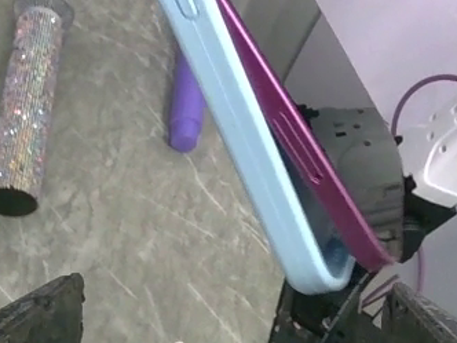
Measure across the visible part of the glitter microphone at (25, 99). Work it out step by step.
Physical size ~ 3.7 cm
Endpoints: (3, 95), (53, 104)
Apparent size = sqrt((53 - 3)**2 + (104 - 95)**2) = 51 px
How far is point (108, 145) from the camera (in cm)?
52.7
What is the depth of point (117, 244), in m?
0.48
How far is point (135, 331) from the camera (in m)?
0.45
